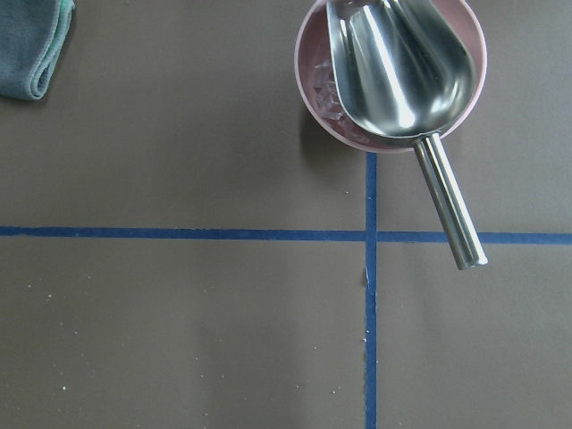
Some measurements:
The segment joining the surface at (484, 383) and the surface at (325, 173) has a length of 238 millimeters.
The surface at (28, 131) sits 422 millimeters from the camera.
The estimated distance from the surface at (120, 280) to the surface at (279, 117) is 222 millimeters.
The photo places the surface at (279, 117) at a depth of 401 millimeters.
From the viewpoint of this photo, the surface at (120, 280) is 404 millimeters away.
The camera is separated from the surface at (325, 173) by 394 millimeters.
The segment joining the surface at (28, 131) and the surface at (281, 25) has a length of 279 millimeters.
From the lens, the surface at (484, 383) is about 370 millimeters away.
